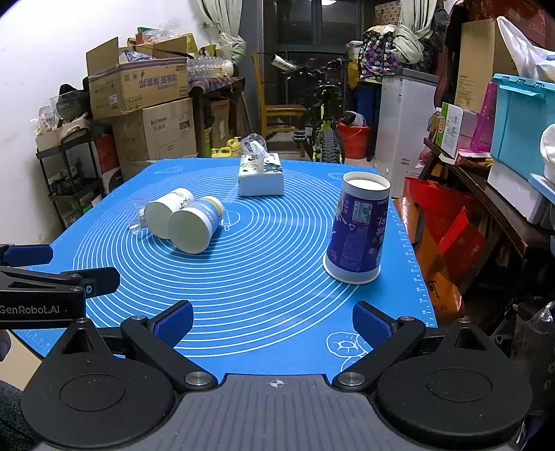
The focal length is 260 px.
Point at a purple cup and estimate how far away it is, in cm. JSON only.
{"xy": [356, 231], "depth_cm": 28.0}
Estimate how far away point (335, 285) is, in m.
0.32
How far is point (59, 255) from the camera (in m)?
0.36
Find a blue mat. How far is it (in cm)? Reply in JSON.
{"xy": [271, 278], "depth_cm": 32.7}
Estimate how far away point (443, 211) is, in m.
0.94
